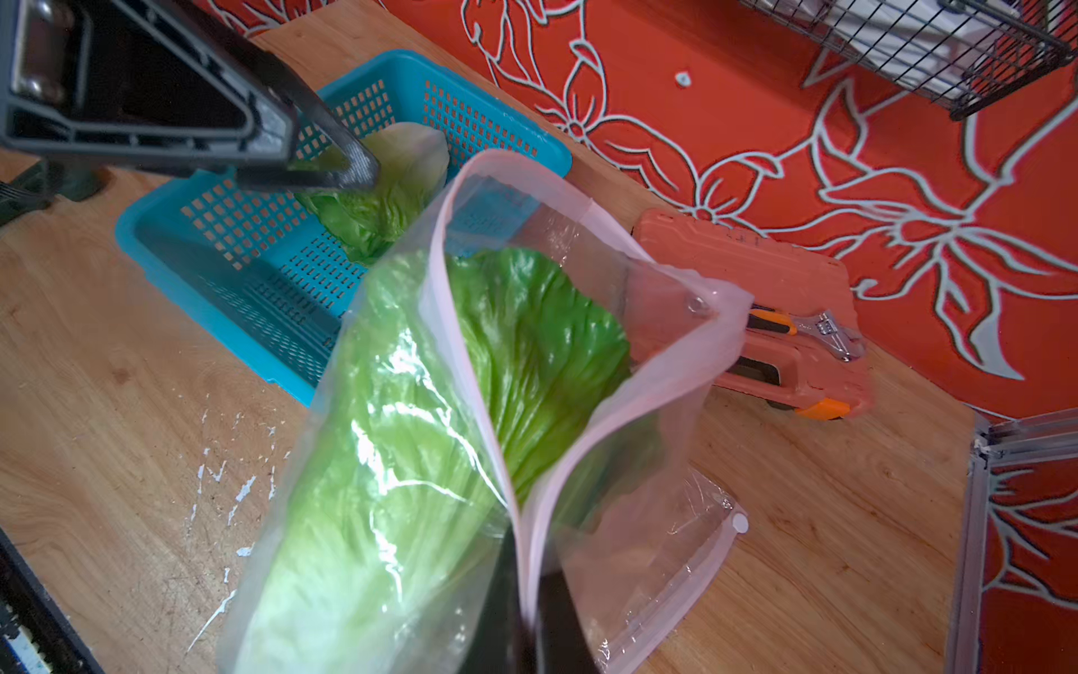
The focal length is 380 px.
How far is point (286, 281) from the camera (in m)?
0.425
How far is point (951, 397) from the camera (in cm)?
48.3
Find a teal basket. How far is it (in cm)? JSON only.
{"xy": [233, 251], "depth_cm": 39.9}
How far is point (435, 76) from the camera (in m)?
0.448
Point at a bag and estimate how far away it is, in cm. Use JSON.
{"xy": [368, 572], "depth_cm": 10.8}
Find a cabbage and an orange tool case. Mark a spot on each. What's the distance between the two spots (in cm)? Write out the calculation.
Cabbage: pixel (368, 218), depth ≈ 37.9 cm
Orange tool case: pixel (788, 368), depth ≈ 41.8 cm
Difference across the image ≈ 47.1 cm
Depth difference = 41.8 - 37.9 = 3.9 cm
Distance = √(difference across the image² + depth difference²) = √(47.1² + 3.9²) = 47.3 cm
